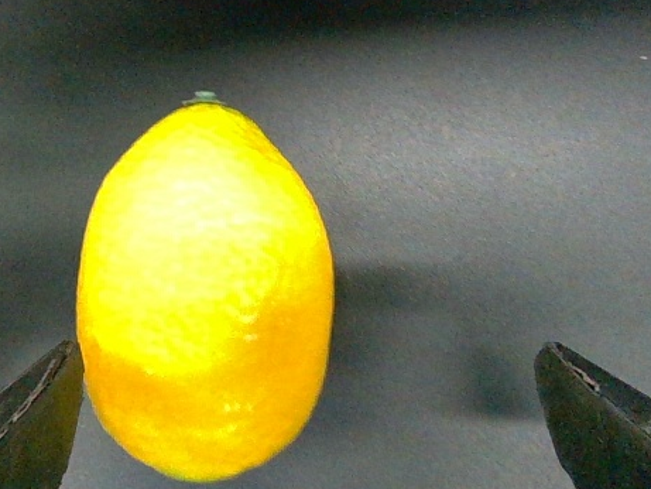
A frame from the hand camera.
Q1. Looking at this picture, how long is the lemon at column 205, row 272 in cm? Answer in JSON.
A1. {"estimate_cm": 8.0}

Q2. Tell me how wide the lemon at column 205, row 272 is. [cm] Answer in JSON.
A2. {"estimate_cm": 5.3}

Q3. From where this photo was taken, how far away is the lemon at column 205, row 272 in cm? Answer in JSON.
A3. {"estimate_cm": 10.1}

